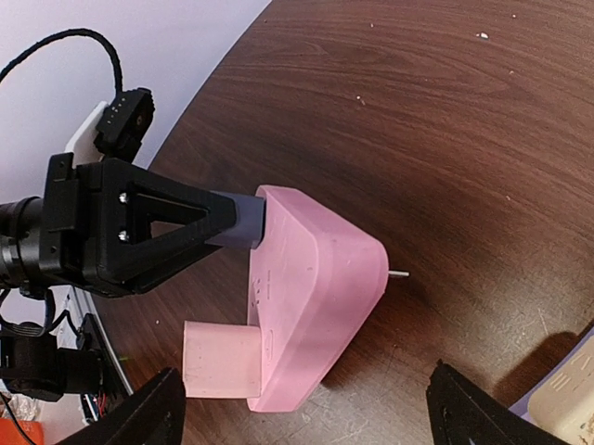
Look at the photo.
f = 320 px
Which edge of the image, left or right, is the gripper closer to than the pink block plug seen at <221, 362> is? Right.
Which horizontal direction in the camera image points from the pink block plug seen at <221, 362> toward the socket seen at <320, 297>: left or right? Right.
